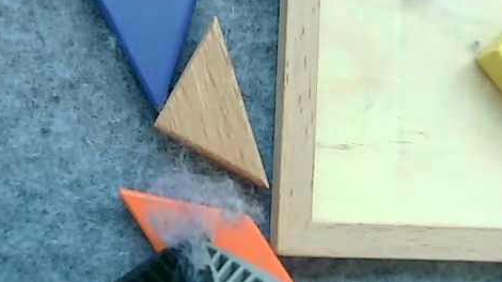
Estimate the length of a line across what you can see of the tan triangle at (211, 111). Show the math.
Real span ≈ 2.3 cm
Opposite edges: (157, 128), (242, 102)
Span in the image = √((242 - 157)² + (128 - 102)²) = 89 px
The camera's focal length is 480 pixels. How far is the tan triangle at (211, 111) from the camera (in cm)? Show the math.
Depth = focal length · real span / span in the image = 480 · 2.3 / 89 = 12.4 cm
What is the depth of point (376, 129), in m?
0.14
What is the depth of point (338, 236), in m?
0.13
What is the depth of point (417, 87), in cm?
14.0
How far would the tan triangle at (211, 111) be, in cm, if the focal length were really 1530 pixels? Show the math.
Depth = focal length · real span / span in the image = 1530 · 2.3 / 89 = 39.5 cm
